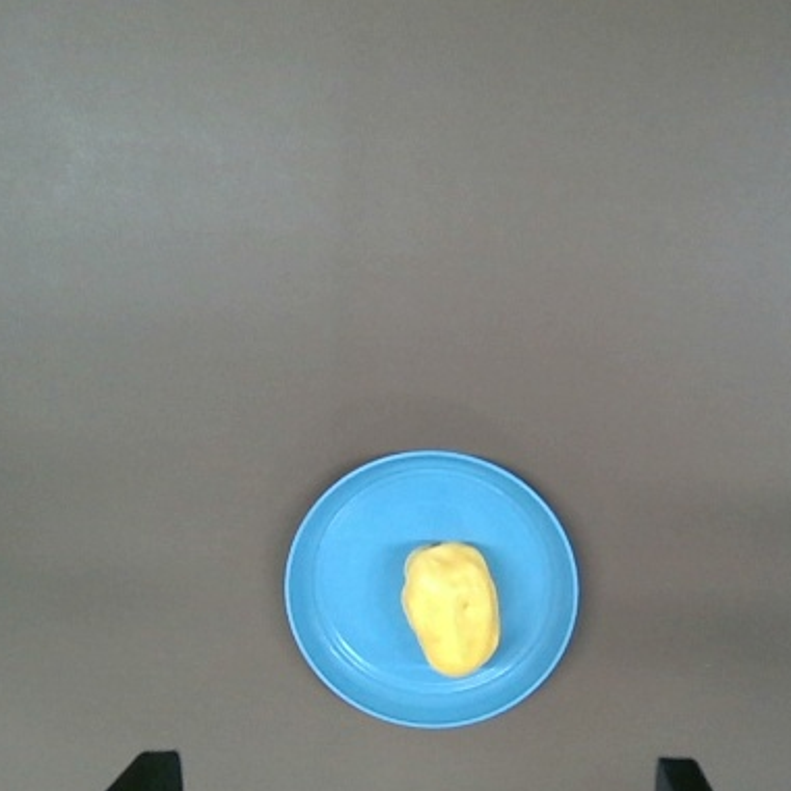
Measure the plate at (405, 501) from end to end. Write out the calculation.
Physical span ≈ 20.0 cm
Edges: (285, 589), (578, 589)
Span in pixels = 578 - 285 = 293 px
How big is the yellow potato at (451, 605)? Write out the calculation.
Physical span ≈ 8.6 cm
Edges: (432, 546), (473, 670)
Span in pixels = √((473 - 432)² + (670 - 546)²) = 131 px
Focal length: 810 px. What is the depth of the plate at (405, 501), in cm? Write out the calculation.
Depth = focal length × physical span / span in pixels = 810 × 20.0 / 293 = 55.3 cm
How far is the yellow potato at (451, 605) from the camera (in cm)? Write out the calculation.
Depth = focal length × physical span / span in pixels = 810 × 8.6 / 131 = 53.2 cm
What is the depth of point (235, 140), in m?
0.503
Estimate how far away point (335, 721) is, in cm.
58.9
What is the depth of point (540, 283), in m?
0.520
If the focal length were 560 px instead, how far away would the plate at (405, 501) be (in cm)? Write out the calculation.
Depth = focal length × physical span / span in pixels = 560 × 20.0 / 293 = 38.2 cm
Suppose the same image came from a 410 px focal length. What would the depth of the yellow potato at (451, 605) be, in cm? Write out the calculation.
Depth = focal length × physical span / span in pixels = 410 × 8.6 / 131 = 26.9 cm
